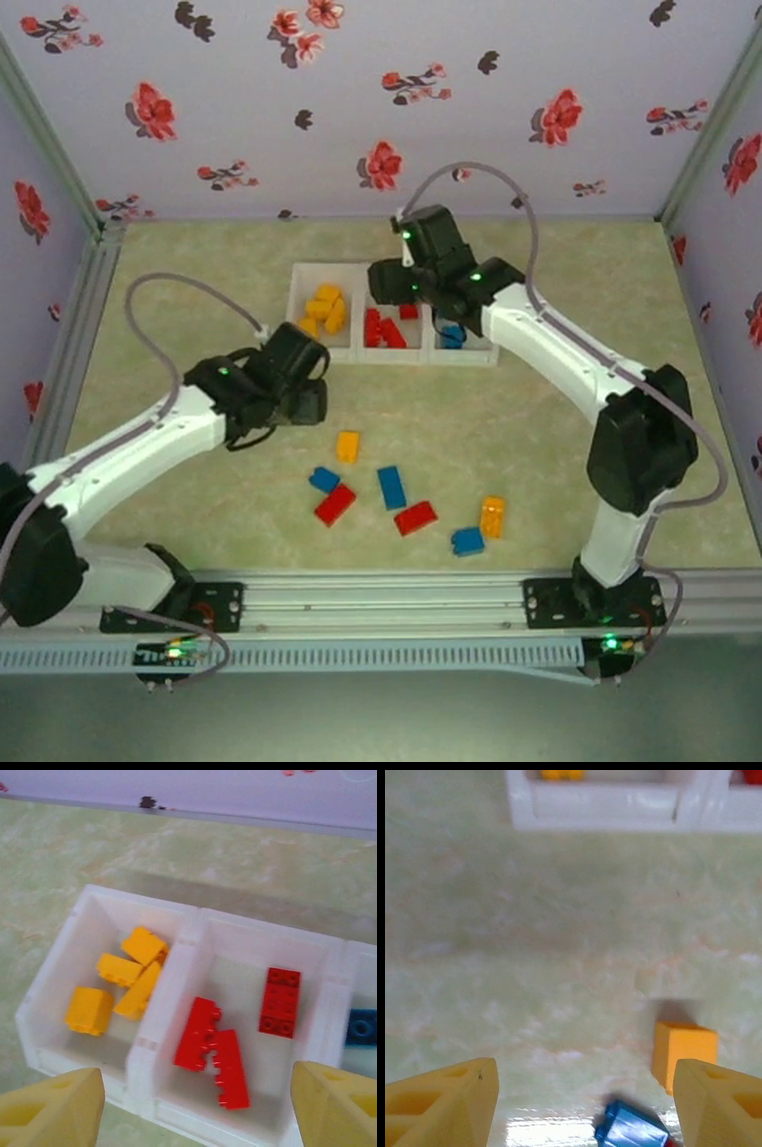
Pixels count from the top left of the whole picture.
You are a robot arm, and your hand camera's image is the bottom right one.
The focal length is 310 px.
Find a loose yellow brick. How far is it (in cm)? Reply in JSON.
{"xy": [684, 1053], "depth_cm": 19.5}
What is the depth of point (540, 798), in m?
0.19
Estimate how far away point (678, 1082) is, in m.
0.09
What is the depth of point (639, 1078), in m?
0.22
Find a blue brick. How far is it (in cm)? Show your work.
Location: (629, 1127)
Opposite edges: (600, 1123), (661, 1123)
Size in the image = 661 − 600 = 61 px
Actual size ≈ 4.2 cm
Depth = focal length × actual size ÷ size in the image = 310 × 4.2 ÷ 61 = 21.3 cm
